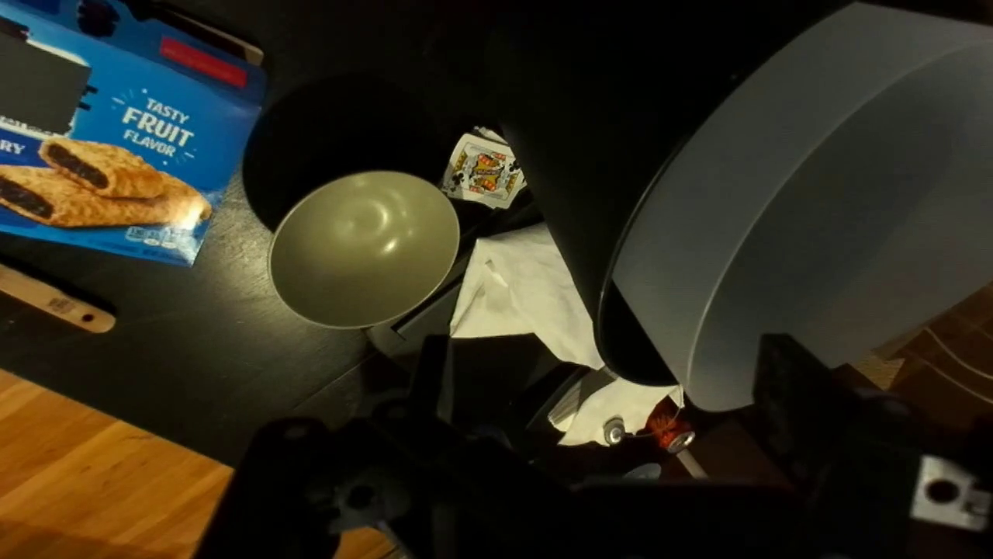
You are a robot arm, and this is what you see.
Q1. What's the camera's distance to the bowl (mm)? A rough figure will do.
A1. Approximately 540 mm.

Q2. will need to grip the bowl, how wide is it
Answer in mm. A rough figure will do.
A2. Approximately 166 mm.

